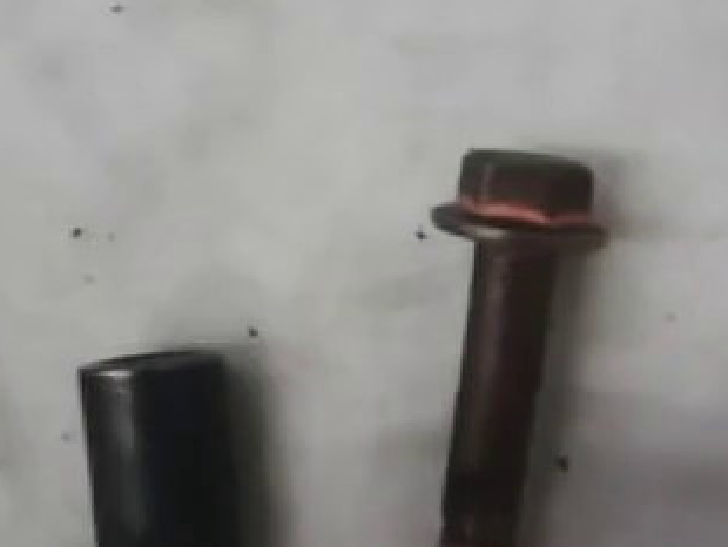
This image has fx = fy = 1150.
The camera is separated from the bolt located at column 508, row 412 by 5.4 inches.
The depth at the spot at pixel column 81, row 289 is 6.8 inches.
Of the spot at pixel column 604, row 212 and the spot at pixel column 43, row 541, the one nearer the lens is the spot at pixel column 604, row 212.
The spot at pixel column 189, row 31 lies at roughly 6.4 inches from the camera.
Comparing the spot at pixel column 710, row 257 with the spot at pixel column 207, row 327, the nearer to the camera is the spot at pixel column 710, row 257.
The spot at pixel column 5, row 193 has a depth from the camera of 6.9 inches.
